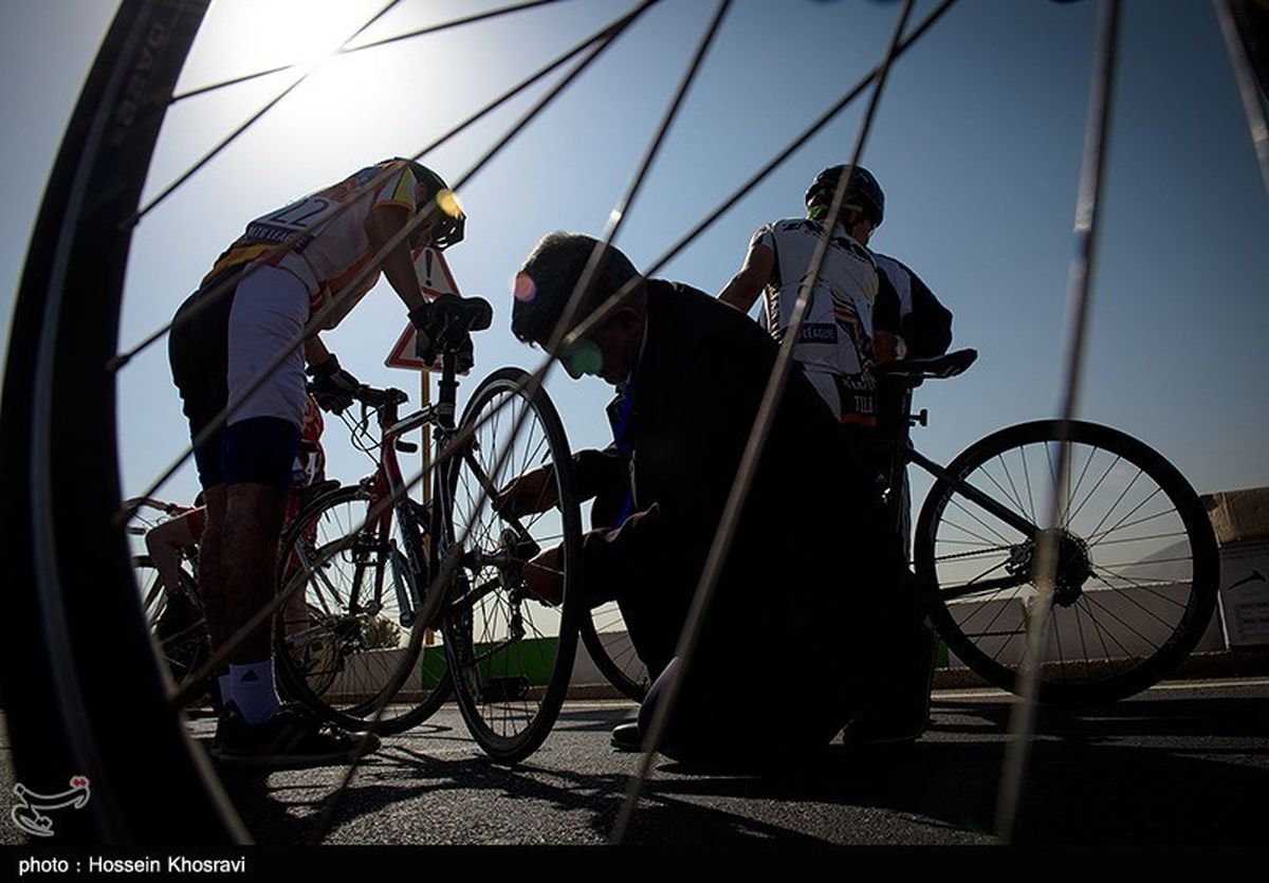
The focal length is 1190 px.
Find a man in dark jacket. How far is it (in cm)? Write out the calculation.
Location: (684, 500)
Edges: (589, 237), (813, 743)
Span in pixels = sqrt((813 - 589)^2 + (743 - 237)^2) = 553 px
Physical span: about 81.2 cm
Depth = focal length * physical span / span in pixels = 1190 * 81.2 / 553 = 174.7 cm
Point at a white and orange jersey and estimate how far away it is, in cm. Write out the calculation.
Location: (328, 235)
Edges: (203, 283), (419, 182)
Span in pixels = sqrt((419 - 203)^2 + (283 - 182)^2) = 238 px
Physical span: about 45.6 cm
Depth = focal length * physical span / span in pixels = 1190 * 45.6 / 238 = 228.0 cm
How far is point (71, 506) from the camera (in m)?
1.126
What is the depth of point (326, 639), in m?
2.720
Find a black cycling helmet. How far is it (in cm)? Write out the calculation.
Location: (444, 207)
Edges: (420, 163), (455, 243)
Span in pixels = sqrt((455 - 420)^2 + (243 - 163)^2) = 87 px
Physical span: about 18.3 cm
Depth = focal length * physical span / span in pixels = 1190 * 18.3 / 87 = 250.3 cm
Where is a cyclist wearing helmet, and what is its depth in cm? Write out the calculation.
Location: (271, 418)
Edges: (215, 753), (336, 184)
Span in pixels = sqrt((336 - 215)^2 + (753 - 184)^2) = 582 px
Physical span: about 103.8 cm
Depth = focal length * physical span / span in pixels = 1190 * 103.8 / 582 = 212.2 cm
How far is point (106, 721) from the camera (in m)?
1.068
